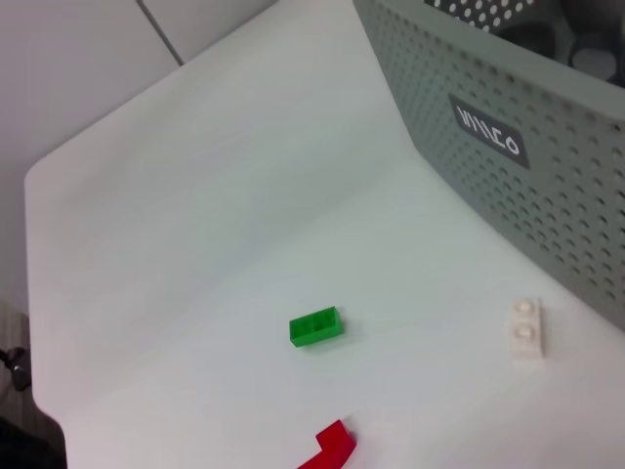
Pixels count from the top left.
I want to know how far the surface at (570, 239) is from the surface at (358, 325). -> 144 millimetres
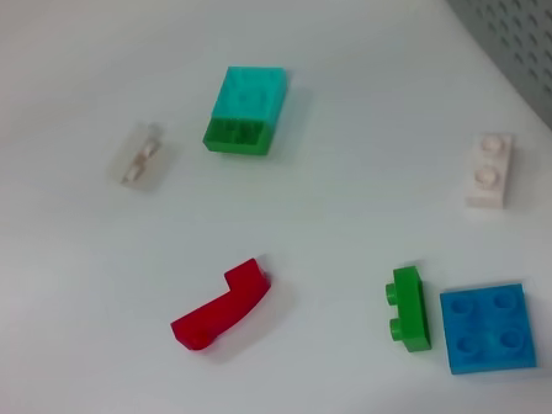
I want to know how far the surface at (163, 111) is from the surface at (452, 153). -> 164 millimetres
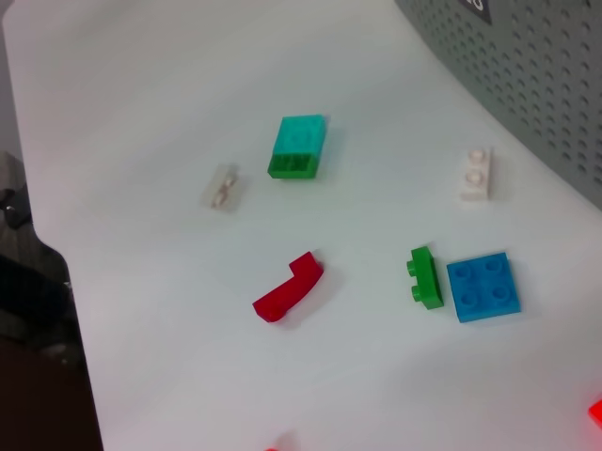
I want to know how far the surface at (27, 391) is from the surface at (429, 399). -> 1109 millimetres
